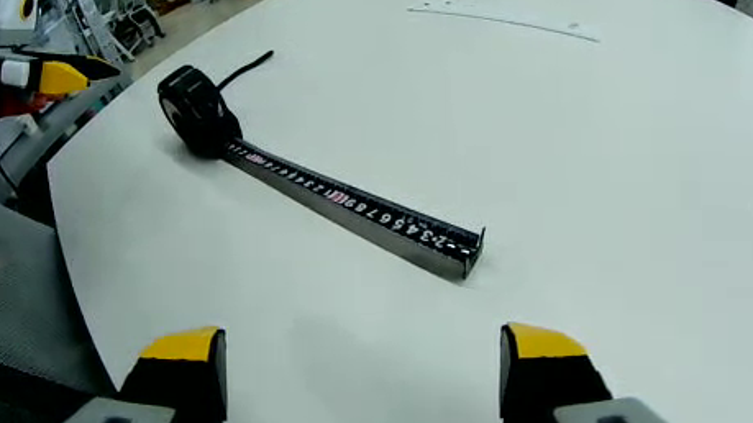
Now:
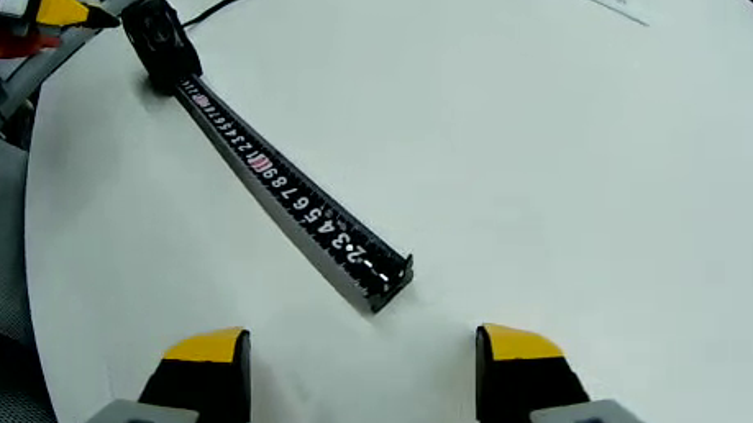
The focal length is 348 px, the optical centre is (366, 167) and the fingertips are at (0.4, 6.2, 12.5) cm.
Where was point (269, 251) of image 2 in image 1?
[360, 261]
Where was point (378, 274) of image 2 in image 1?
[461, 250]
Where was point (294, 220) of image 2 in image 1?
[387, 230]
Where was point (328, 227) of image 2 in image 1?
[413, 229]
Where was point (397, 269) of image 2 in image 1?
[474, 243]
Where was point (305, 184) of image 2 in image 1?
[384, 204]
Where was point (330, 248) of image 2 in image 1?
[421, 242]
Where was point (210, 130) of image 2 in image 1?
[276, 180]
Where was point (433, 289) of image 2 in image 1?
[505, 261]
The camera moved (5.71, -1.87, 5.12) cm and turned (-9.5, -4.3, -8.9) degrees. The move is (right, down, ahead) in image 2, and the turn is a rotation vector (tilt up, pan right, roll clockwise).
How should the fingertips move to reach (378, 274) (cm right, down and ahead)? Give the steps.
Match in image 1: (461, 250)
Lens distortion: small
With the camera's turn undone = (461, 250) rotated by (9.5, 4.3, 8.9) degrees = (477, 208)
Shift in x = 477 - 378 = 99 px
Pixels from centre = 477 - 366 = 111 px
Depth = (focal length * move right - pixels from centre * move ahead) / shift = (348 * 5.71 - 111 * 5.12) / 99 = (1987.08 - 568.32) / 99 = 1418.76 / 99 = 14.3 cm
Right of the camera = (x - centre x) * depth / focal length = (378 - 366) * 14.3 / 348 = 0.5 cm
Down from the camera = (y - centre y) * depth / focal length = (274 - 167) * 14.3 / 348 = 4.4 cm
From the fingertips = (right, down, depth) - fingertips = (0.5, 4.4, 14.3) - (0.4, 6.2, 12.5) = (0.1, -1.8, 1.8) cm
Between the fingers? no
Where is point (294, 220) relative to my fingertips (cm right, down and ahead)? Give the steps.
Match in image 1: (387, 230)
Lens distortion: small
With the camera's turn undone = (387, 230) rotated by (9.5, 4.3, 8.9) degrees = (407, 177)
Shift in x = 407 - 294 = 113 px
Pixels from centre = 407 - 366 = 41 px
Depth = (focal length * move right - pixels from centre * move ahead) / shift = (348 * 5.71 - 41 * 5.12) / 113 = (1987.08 - 209.92) / 113 = 1777.16 / 113 = 15.7 cm
Right of the camera ≈ -3.4 cm
Down from the camera ≈ 2.5 cm
From the fingertips = (right, down, depth) - fingertips = (-3.4, 2.5, 15.7) - (0.4, 6.2, 12.5) = (-3.8, -3.7, 3.2) cm
Between the fingers? no
